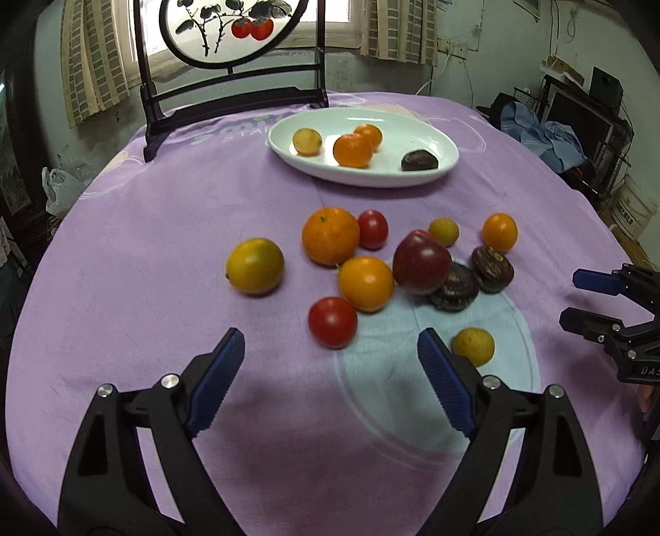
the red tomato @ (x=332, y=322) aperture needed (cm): 2.9
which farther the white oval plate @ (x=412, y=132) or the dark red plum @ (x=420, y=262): white oval plate
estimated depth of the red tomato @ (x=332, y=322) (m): 0.139
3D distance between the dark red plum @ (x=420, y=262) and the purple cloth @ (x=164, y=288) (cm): 18.9
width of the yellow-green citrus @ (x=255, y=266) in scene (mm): 40
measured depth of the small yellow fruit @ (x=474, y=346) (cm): 12.8
